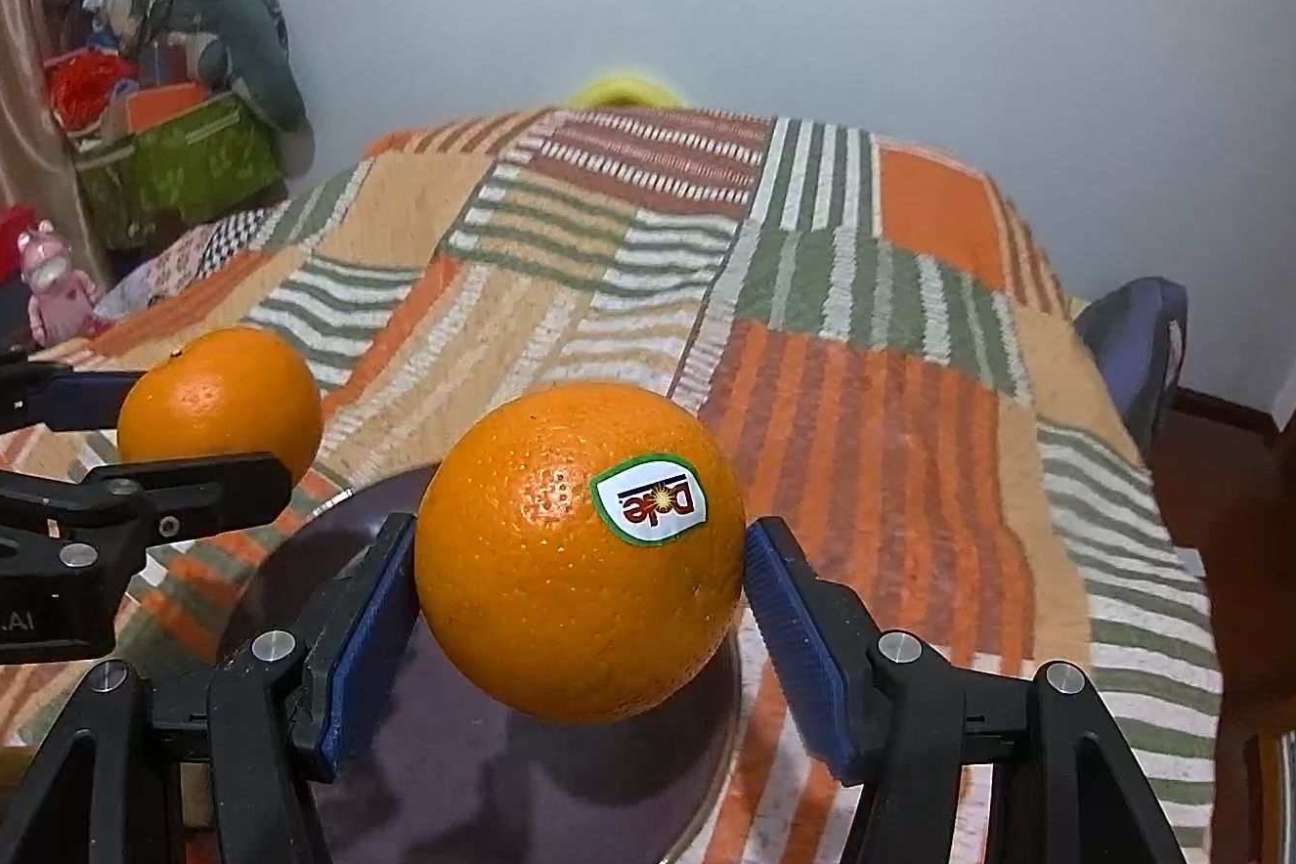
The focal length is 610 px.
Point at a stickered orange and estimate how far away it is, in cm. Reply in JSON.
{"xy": [580, 541], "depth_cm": 9.2}
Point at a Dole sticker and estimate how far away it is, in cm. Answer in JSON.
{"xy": [650, 497], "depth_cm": 9.7}
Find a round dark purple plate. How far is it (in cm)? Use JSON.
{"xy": [482, 824], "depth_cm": 15.2}
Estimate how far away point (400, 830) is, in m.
0.15
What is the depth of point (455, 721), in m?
0.18
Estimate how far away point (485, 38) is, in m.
1.16
